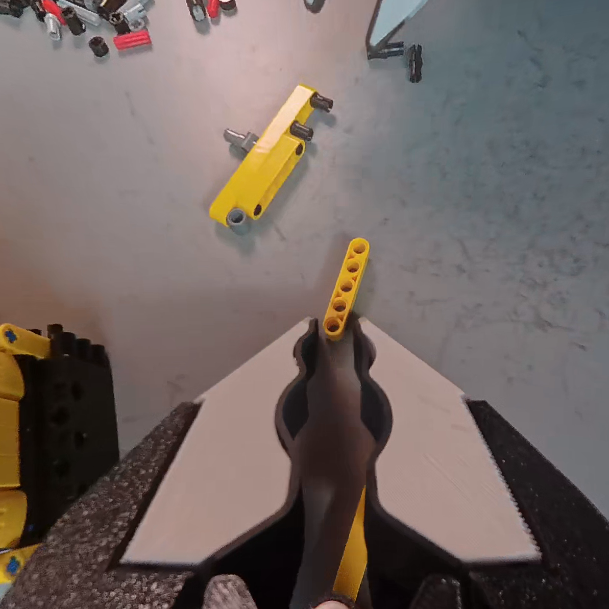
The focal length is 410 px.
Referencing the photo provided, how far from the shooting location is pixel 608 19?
0.624 ft

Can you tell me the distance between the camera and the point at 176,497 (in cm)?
7.1

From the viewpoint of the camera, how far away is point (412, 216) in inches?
6.65

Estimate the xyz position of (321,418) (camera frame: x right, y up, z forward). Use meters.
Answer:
(0.007, -0.043, 0.144)

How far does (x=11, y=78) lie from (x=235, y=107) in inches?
4.30

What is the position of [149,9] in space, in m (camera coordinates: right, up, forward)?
(-0.071, 0.135, 0.230)

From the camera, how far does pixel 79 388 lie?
0.467 feet

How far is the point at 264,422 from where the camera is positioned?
0.088m

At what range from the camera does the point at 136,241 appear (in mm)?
183

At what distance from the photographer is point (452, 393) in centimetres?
9.4

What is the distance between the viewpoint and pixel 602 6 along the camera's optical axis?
193 mm

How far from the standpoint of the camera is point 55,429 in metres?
0.131

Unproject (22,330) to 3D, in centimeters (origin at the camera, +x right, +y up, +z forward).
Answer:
(-8.6, -1.1, 13.7)
